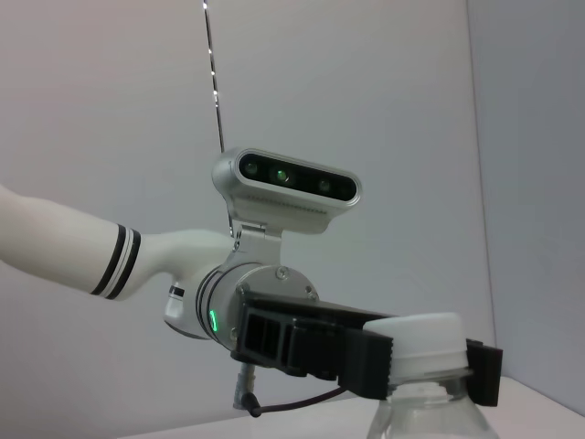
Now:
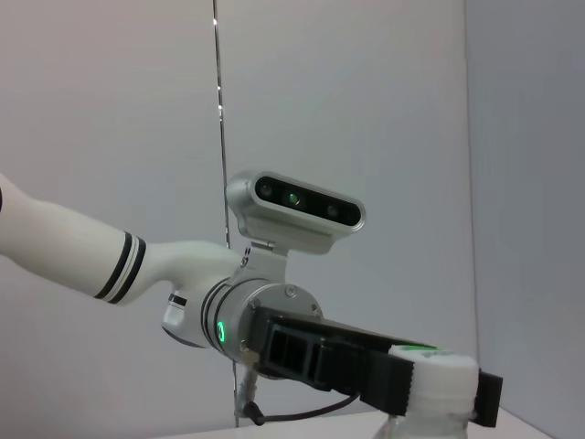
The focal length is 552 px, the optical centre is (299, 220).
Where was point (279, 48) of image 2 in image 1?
[273, 29]
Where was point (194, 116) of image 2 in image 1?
[189, 104]
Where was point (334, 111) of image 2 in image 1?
[333, 92]
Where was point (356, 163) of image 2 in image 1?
[358, 145]
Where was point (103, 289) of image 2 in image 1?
[99, 285]
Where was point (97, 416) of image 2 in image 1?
[106, 414]
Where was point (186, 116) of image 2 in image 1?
[181, 104]
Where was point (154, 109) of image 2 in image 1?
[147, 98]
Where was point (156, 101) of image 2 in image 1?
[150, 90]
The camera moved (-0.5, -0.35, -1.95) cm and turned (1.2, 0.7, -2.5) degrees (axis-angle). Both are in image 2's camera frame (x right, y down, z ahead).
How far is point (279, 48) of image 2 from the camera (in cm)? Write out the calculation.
Match in image 1: (273, 29)
Lens distortion: small
Corrected for the turn = (273, 29) rotated by (-1.2, -0.7, 2.5) degrees = (274, 41)
Parallax in y = 41 - 48 = -7 px, too small to triangulate
Depth ≈ 78.5 cm
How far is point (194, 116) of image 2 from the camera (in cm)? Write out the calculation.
Match in image 1: (189, 104)
Lens distortion: small
Corrected for the turn = (189, 104) rotated by (-1.2, -0.7, 2.5) degrees = (187, 111)
Parallax in x = 187 - 194 = -7 px, too small to triangulate
Depth ≈ 75.8 cm
